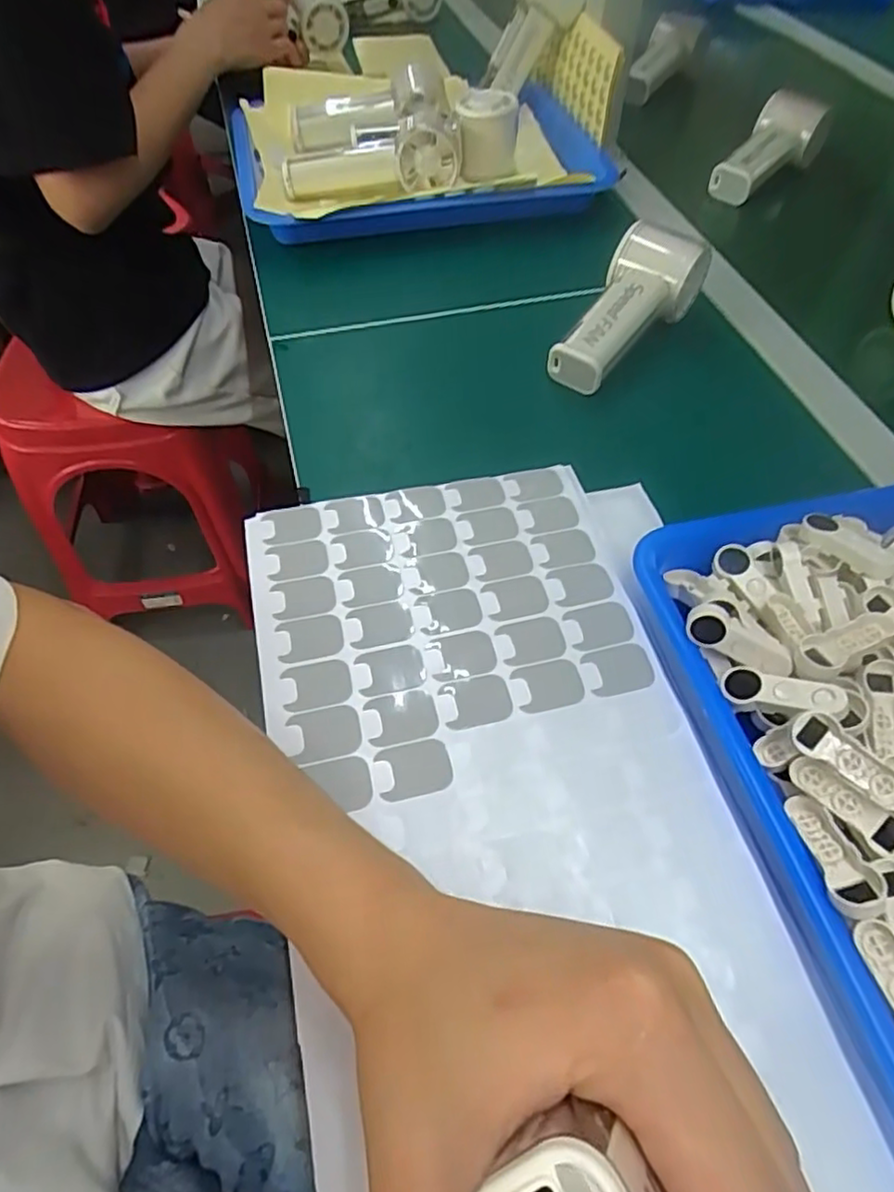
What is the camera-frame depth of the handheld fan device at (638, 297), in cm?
47.2
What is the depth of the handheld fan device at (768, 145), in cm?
65.0
